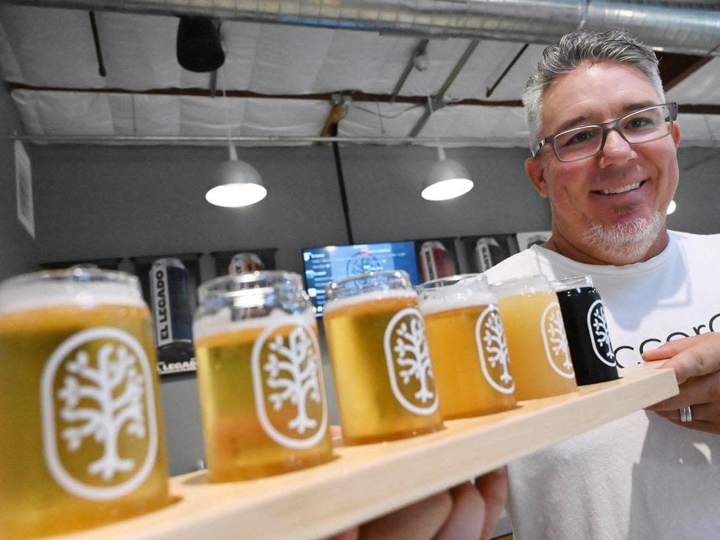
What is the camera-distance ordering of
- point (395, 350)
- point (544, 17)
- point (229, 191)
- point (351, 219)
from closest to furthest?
point (395, 350) → point (544, 17) → point (229, 191) → point (351, 219)

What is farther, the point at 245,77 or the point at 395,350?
the point at 245,77

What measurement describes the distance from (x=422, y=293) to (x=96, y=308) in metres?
0.46

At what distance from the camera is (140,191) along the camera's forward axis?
16.2ft

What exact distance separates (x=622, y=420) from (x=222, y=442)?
100 centimetres

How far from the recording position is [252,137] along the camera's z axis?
15.1 feet

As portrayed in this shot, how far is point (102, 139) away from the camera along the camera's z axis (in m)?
4.52

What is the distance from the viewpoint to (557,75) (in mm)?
1438

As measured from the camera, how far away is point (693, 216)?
21.4 ft

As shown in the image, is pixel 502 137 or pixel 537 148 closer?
pixel 537 148

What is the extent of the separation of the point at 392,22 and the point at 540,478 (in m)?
2.42

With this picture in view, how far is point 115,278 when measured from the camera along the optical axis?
1.59 ft

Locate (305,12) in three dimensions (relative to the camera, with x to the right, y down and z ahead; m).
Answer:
(-0.27, -1.25, 2.77)

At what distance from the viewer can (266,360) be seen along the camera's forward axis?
52 cm

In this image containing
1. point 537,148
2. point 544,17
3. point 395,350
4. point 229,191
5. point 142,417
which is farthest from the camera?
point 229,191

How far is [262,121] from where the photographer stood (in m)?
4.86

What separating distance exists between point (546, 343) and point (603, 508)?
1.87ft

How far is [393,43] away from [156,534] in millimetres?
4070

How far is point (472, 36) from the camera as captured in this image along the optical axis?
122 inches

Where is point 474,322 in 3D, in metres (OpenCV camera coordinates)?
(0.15, 0.07, 0.73)

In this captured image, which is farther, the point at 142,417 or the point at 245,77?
the point at 245,77

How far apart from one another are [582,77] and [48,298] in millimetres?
1337

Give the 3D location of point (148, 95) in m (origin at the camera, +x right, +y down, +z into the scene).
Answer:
(-1.57, -1.29, 4.25)
